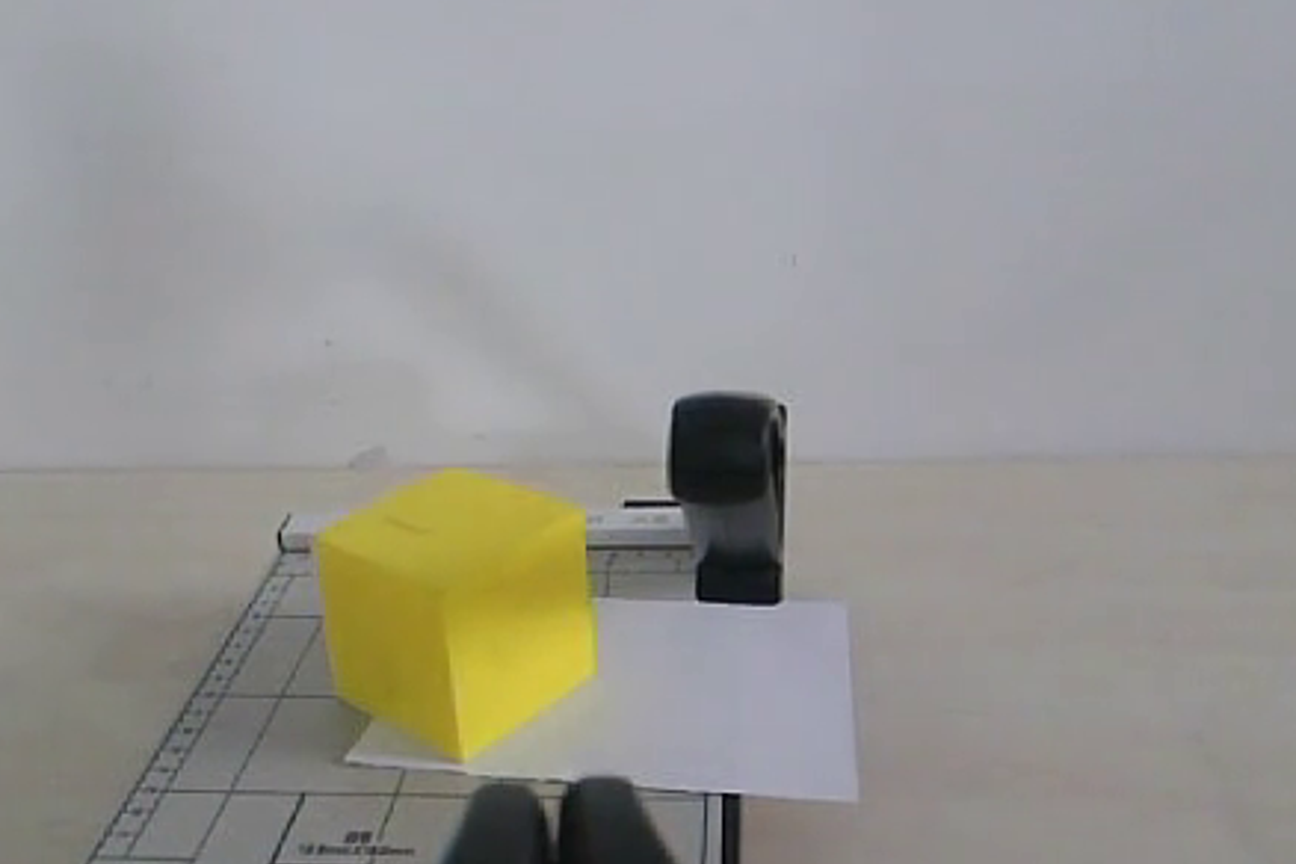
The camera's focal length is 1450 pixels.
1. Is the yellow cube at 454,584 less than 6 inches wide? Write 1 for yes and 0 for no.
1
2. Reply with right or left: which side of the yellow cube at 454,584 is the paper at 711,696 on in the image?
right
